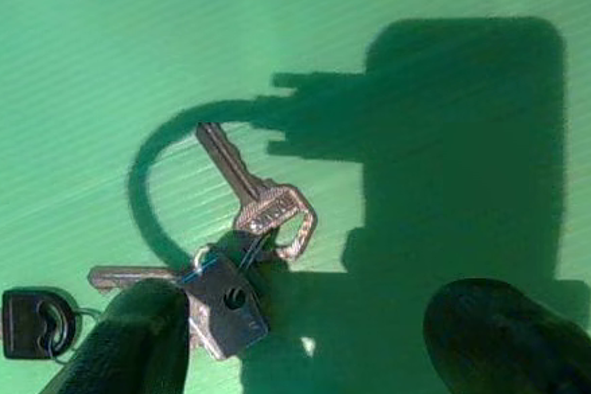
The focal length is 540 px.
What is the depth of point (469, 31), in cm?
12.8
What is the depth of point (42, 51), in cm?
14.8
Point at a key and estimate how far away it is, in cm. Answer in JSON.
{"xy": [35, 320], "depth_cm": 14.7}
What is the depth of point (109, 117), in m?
0.14
